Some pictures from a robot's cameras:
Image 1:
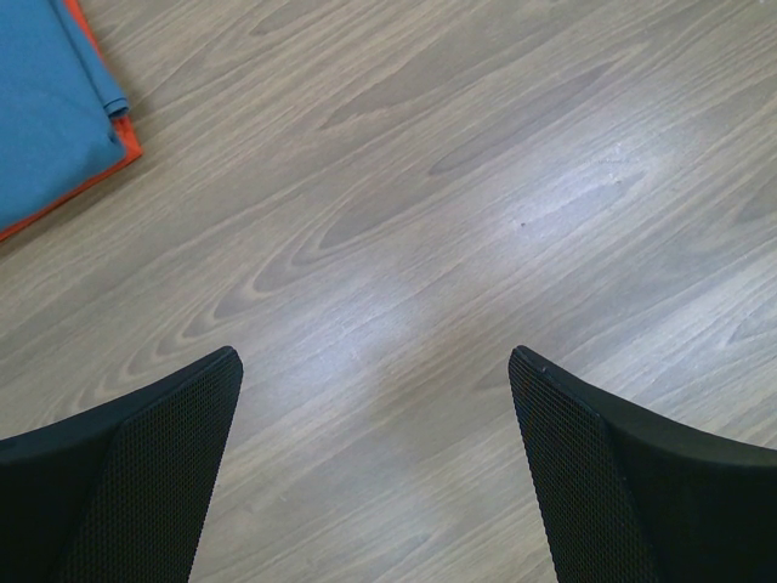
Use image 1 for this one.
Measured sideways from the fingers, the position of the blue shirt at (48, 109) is 227 mm to the left.
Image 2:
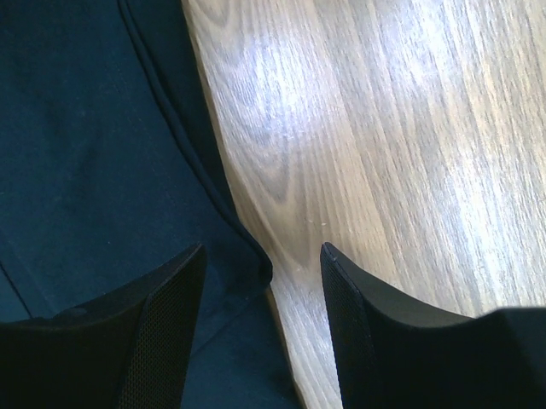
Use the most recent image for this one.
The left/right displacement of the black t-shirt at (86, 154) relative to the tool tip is 100 mm to the left.
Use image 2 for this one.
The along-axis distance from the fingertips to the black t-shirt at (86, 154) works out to 60 mm.
